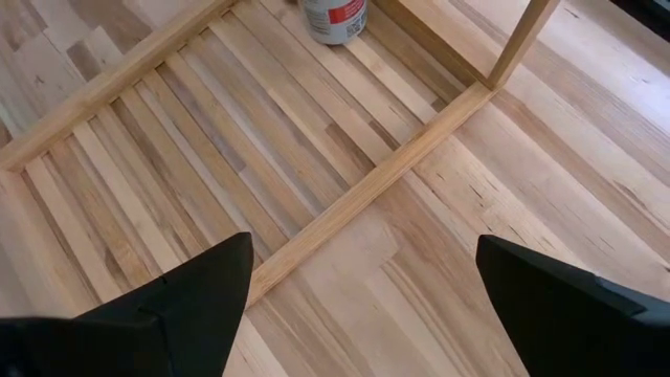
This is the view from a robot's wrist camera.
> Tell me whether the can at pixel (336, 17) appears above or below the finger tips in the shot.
The can at pixel (336, 17) appears above the finger tips in the shot.
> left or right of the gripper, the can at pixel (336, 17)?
Looks like left.
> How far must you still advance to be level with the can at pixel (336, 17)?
It's 20.7 cm.
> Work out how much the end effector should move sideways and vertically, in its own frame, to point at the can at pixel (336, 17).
It's 1.5 cm left and 8.9 cm up.
